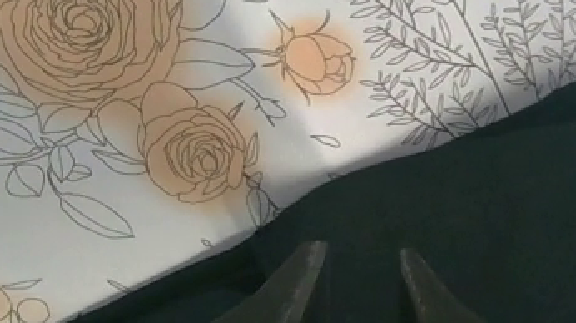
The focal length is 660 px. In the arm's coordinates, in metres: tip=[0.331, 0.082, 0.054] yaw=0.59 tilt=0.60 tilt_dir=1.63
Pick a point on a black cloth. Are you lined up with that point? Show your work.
Black cloth: at (518, 210)
Going straight down, the gripper lands at: (314, 200)
Error right in the picture ≈ 0.062 m
Error up in the picture ≈ -0.009 m
Picture right, in the arm's axes = (cos(yaw), sin(yaw)) = (cos(0.59), sin(0.59)) = (0.831, 0.556)
Picture up, in the arm's axes = (-sin(yaw), cos(yaw)) = (-0.556, 0.831)
Move = error right × picture right + error up × picture up = 0.062 × (0.831, 0.556) + (-0.009) × (-0.556, 0.831) = (0.057, 0.027) m
New position = tip + move = (0.331, 0.082) + (0.057, 0.027) = (0.388, 0.109) m
Distance to move = √(0.057² + 0.027²) = 0.063 m
Lined up (within 0.02 m)? 0.063 ≥ 0.02, so no
